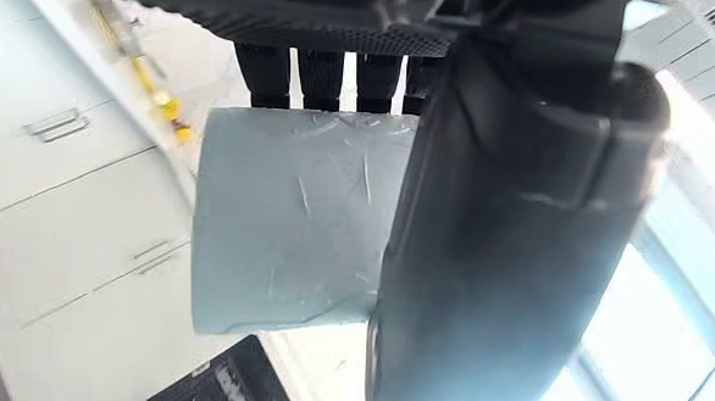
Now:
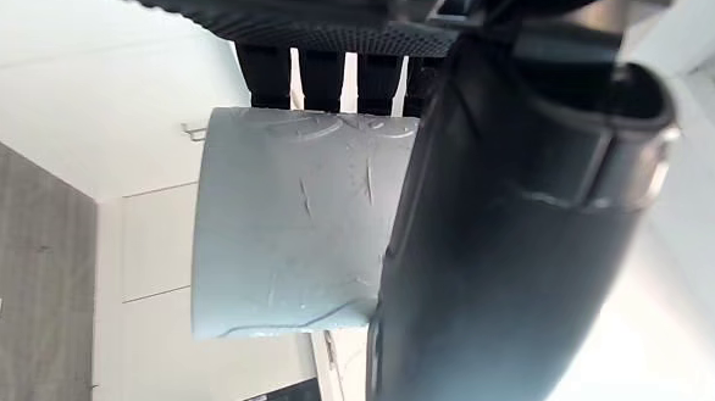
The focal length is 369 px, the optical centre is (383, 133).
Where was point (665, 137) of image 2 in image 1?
on the gripper
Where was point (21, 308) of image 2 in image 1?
out of view
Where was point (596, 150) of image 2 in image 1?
on the gripper
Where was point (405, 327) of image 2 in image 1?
on the gripper
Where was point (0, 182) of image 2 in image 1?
out of view
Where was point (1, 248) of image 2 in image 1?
out of view
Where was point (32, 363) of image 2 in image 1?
out of view
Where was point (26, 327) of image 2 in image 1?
out of view
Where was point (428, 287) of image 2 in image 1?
on the gripper
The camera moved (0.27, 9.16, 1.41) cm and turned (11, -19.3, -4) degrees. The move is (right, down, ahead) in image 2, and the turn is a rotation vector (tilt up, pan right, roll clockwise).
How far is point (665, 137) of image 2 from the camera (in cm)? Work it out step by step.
Match in image 1: it moves with the camera, so can't triangulate
Depth: about 4.7 cm
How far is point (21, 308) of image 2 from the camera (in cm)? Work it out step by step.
Match in image 1: out of view, so can't triangulate
Depth: about 100.5 cm
